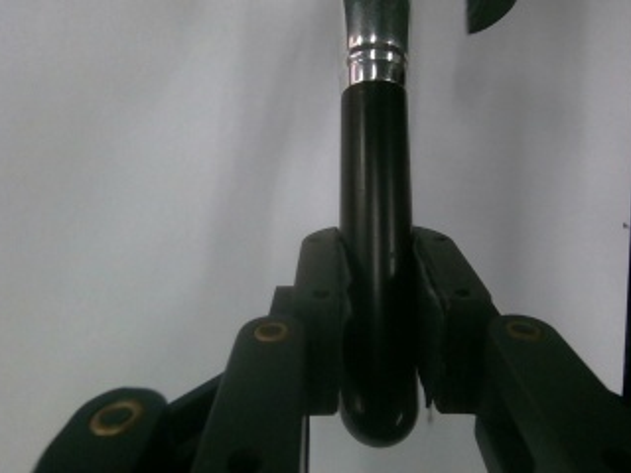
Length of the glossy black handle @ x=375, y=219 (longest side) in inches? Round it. Approximately 3 inches.
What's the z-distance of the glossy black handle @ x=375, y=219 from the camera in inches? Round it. 4 inches, roughly.
